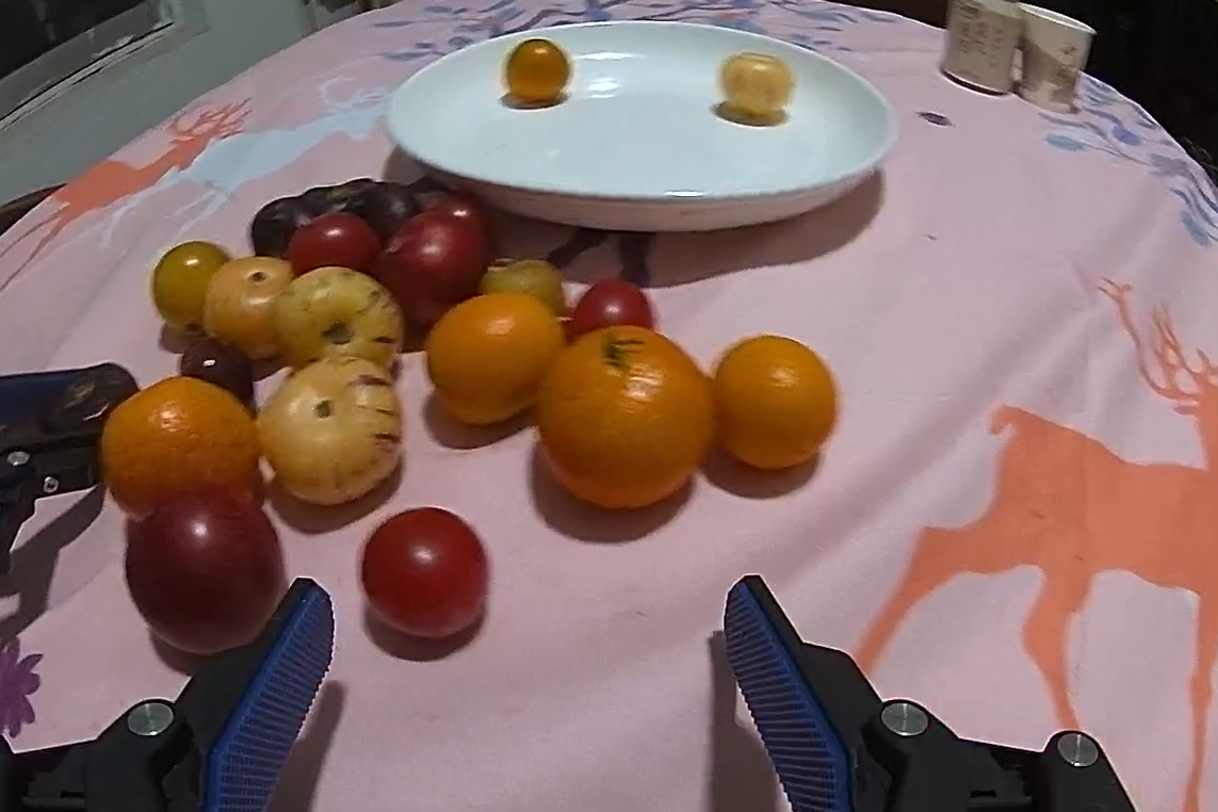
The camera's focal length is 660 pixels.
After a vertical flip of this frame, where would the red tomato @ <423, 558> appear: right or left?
left
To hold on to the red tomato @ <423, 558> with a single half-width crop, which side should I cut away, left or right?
right
